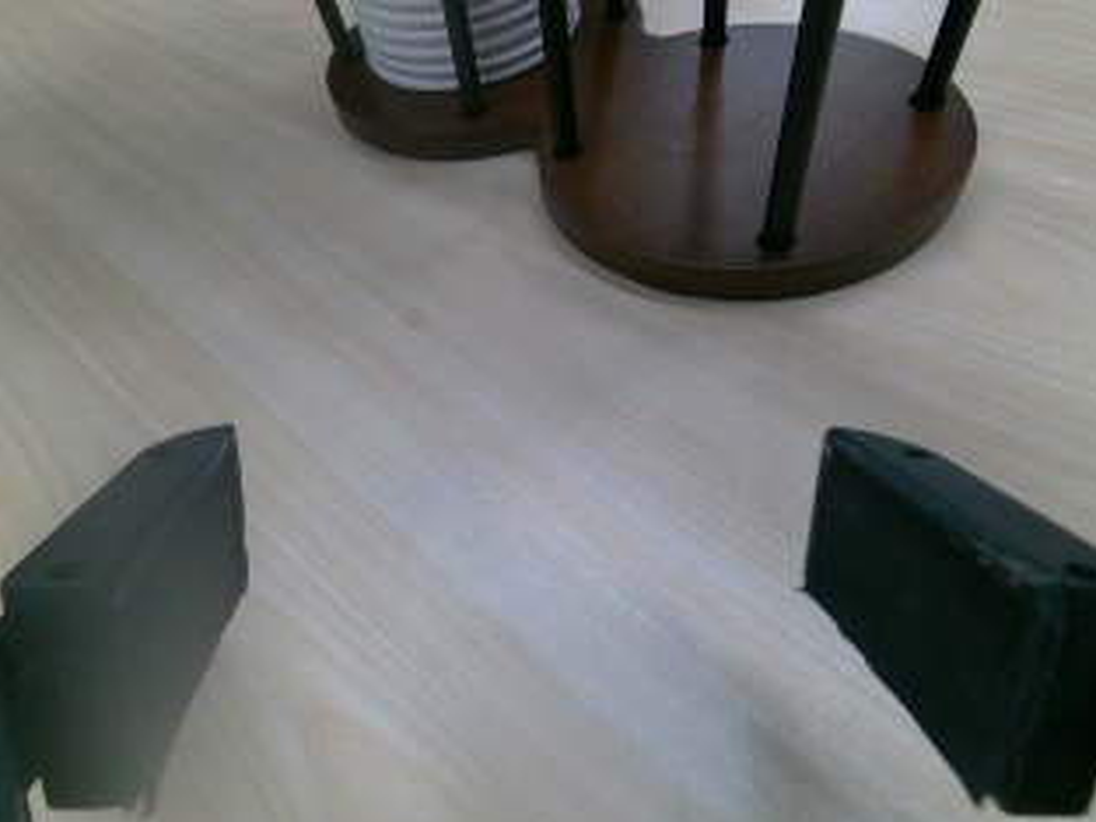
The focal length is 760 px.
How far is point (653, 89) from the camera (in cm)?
21.9
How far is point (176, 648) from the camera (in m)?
0.08
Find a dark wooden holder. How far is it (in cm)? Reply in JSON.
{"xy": [656, 201], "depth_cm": 18.9}
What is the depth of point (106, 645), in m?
0.07
